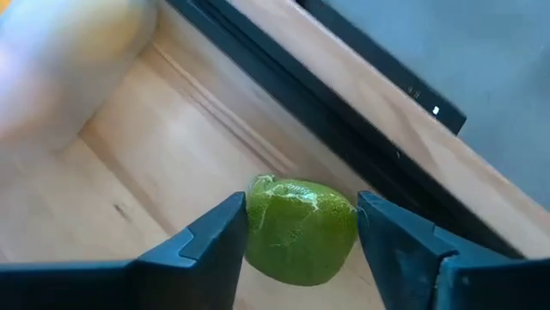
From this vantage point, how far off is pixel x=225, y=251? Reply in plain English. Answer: From the viewpoint of this photo, pixel x=225, y=251 is 74 millimetres away.
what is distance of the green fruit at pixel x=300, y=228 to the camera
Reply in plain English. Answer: The z-distance from the camera to the green fruit at pixel x=300, y=228 is 96 millimetres.
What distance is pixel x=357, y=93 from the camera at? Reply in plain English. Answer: By my estimate, pixel x=357, y=93 is 125 millimetres from the camera.
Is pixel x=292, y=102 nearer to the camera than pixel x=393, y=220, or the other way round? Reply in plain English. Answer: The nearer to the camera, of pixel x=393, y=220 and pixel x=292, y=102, is pixel x=393, y=220.
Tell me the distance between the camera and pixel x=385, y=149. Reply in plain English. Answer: The distance between the lens and pixel x=385, y=149 is 118 millimetres.
